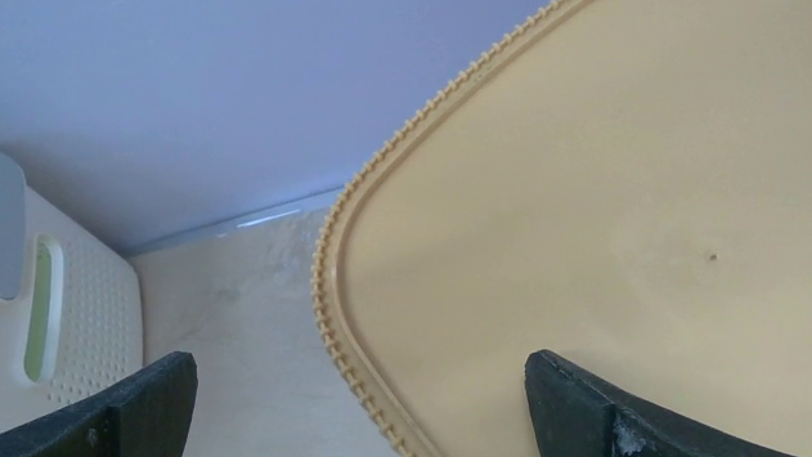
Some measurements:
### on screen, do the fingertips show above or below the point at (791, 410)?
Above

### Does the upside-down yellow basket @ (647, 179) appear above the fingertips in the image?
Yes

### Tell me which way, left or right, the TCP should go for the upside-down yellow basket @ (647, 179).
Right

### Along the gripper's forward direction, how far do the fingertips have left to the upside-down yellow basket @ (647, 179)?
5.5 cm

